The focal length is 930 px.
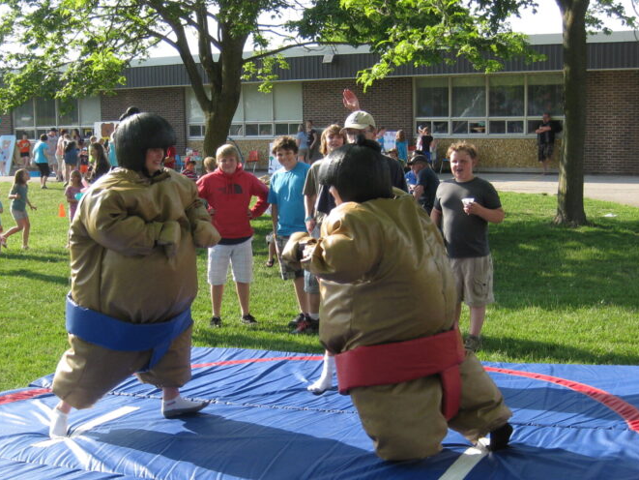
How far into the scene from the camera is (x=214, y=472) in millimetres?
4375

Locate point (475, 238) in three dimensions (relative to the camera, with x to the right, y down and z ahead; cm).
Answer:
(112, -1, 674)

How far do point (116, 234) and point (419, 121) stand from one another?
70.5 feet

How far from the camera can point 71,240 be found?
4781mm

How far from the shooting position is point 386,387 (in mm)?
4250

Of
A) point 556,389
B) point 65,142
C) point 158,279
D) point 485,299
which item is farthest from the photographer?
point 65,142

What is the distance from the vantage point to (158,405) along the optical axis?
18.4 feet

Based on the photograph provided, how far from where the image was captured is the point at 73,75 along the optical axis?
13.3 metres

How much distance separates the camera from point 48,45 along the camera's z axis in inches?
522

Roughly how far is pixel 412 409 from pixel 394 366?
227 mm

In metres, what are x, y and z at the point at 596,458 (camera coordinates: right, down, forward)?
(1.31, 1.03, 4.42)

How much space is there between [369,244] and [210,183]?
4058mm

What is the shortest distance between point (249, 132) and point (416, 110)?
543 cm

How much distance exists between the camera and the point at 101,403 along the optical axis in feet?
18.7

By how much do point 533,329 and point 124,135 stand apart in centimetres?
444

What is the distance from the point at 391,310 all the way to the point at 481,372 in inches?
23.9

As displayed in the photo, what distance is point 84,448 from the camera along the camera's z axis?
15.5ft

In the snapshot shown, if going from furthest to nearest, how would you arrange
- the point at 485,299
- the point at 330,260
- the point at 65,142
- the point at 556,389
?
1. the point at 65,142
2. the point at 485,299
3. the point at 556,389
4. the point at 330,260

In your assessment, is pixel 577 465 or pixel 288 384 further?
pixel 288 384

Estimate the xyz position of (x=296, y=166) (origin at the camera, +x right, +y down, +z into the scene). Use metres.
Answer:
(-0.19, -0.61, 7.75)

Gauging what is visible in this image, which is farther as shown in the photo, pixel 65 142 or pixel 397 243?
pixel 65 142

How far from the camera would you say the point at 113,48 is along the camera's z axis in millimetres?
13345
